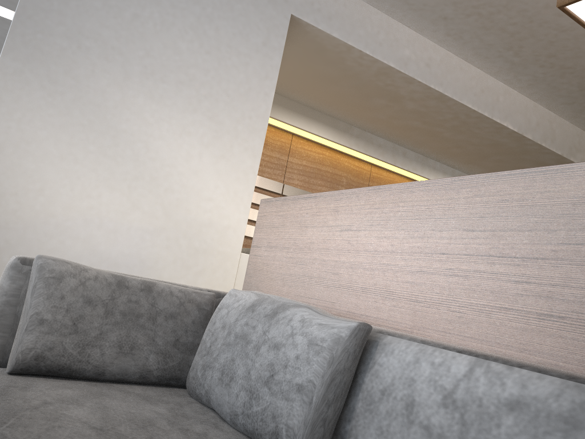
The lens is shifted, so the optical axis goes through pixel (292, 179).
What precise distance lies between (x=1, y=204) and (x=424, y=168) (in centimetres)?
375

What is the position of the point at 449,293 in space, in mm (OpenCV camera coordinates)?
(355, 256, 1138)

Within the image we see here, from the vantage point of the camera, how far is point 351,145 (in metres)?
4.42

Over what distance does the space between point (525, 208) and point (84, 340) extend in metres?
1.13

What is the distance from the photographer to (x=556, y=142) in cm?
416

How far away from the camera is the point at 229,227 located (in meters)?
2.54

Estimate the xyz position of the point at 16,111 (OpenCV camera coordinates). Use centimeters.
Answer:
(-113, -28, 208)

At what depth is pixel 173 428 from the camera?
41.5 inches

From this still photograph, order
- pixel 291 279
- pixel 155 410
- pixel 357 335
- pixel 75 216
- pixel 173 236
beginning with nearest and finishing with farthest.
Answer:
pixel 357 335 < pixel 155 410 < pixel 291 279 < pixel 75 216 < pixel 173 236

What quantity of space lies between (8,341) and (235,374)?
0.67m

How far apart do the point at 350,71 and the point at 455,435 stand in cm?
284

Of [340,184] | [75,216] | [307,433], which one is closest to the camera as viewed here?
[307,433]

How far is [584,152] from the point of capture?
4.37m

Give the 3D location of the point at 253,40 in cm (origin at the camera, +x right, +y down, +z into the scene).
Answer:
(-21, -75, 271)

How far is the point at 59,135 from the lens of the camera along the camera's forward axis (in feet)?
7.07

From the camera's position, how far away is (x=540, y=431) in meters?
0.73

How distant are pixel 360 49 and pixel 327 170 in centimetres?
156

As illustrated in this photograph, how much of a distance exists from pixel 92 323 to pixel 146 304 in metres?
0.16

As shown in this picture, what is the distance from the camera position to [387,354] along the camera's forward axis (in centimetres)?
103

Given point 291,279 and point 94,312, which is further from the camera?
point 291,279

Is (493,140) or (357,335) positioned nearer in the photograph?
(357,335)

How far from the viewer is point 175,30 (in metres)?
2.48

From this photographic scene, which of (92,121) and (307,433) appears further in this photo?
(92,121)
